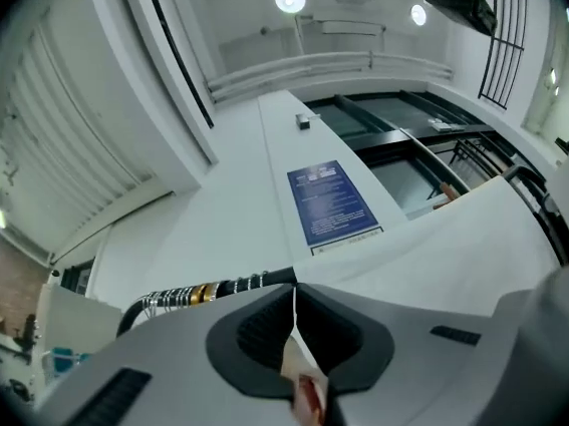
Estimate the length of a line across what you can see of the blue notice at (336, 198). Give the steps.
True size ≈ 29.7 cm
Edge pixels: (298, 211), (358, 192)
Size in the image = sqrt((358 - 298)^2 + (211 - 192)^2) = 63 px
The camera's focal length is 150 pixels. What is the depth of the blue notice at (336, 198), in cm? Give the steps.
Distance = focal length * true size / size in the image = 150 * 29.7 / 63 = 70.7 cm
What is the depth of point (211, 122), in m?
1.762
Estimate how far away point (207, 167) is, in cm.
109.9
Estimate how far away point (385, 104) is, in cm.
245.9
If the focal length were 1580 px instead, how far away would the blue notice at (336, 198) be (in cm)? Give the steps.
Distance = focal length * true size / size in the image = 1580 * 29.7 / 63 = 744.9 cm
